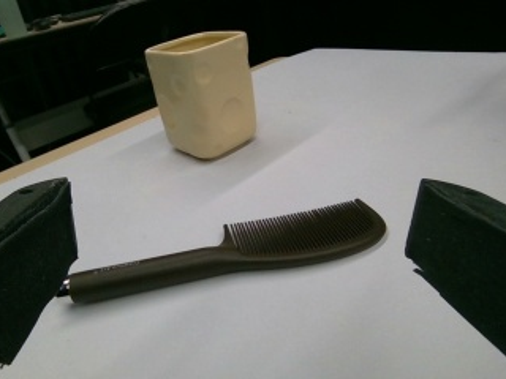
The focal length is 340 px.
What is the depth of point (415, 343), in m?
0.162
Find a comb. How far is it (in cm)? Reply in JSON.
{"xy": [230, 248], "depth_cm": 22.4}
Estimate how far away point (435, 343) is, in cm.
16.0
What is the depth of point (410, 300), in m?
0.182
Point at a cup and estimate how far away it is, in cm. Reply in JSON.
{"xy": [203, 92], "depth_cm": 30.9}
